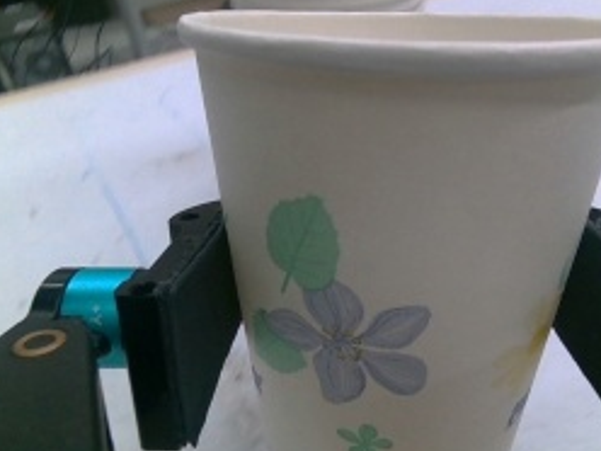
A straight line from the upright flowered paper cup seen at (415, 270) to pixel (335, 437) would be 1.5 inches long.
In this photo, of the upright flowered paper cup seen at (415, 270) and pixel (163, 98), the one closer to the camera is the upright flowered paper cup seen at (415, 270).
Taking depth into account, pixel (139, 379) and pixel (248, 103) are 1.6 inches apart.
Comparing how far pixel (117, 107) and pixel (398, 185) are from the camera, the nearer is pixel (398, 185).
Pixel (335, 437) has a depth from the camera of 3.5 inches.
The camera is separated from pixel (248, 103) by 2.7 inches.
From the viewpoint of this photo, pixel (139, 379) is 3.0 inches away.
